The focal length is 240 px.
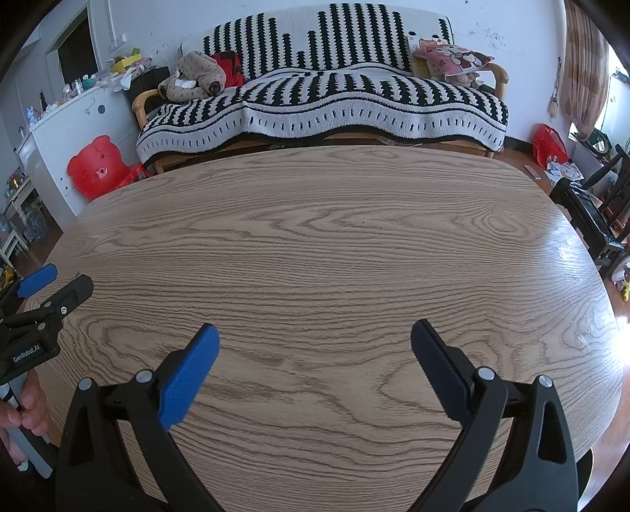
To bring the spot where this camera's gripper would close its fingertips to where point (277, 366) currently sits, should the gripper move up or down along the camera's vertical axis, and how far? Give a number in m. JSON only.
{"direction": "down", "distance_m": 0.050}

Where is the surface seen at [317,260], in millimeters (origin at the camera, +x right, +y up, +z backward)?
(1, -3, -243)

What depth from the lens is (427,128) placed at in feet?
2.347

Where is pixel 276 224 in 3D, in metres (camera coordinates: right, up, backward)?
(-0.047, 0.040, -0.285)

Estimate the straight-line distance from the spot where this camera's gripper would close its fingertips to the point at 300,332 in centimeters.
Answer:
7.4

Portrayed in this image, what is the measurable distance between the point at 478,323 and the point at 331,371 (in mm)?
139

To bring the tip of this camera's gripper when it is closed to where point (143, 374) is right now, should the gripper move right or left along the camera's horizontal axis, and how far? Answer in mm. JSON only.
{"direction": "left", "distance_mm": 61}

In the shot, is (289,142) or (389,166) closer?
(389,166)

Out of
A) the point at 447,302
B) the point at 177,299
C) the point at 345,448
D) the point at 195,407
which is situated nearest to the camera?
the point at 345,448

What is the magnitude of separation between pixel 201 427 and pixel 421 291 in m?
0.228

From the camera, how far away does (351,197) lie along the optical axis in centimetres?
30.3

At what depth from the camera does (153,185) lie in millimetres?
416

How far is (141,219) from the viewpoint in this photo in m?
0.339

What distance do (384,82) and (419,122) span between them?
0.194 metres

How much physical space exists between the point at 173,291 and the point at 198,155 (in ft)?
2.828

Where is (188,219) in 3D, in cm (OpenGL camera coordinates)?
(-18.6, 5.7, -31.5)

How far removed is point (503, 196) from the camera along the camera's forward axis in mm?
287

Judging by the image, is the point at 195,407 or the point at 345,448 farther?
the point at 195,407

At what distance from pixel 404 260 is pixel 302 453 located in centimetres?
19.7

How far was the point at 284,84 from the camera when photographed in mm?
763

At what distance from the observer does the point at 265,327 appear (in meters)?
0.202

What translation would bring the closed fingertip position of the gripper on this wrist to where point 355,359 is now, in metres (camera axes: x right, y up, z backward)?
(0.030, -0.043, -0.048)

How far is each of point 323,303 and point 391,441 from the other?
13.2 centimetres

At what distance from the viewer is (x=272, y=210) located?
30.1cm

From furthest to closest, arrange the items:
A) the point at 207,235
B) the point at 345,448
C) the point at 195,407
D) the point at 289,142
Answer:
1. the point at 289,142
2. the point at 207,235
3. the point at 195,407
4. the point at 345,448

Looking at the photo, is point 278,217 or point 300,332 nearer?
point 300,332

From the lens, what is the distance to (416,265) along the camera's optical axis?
0.745 ft
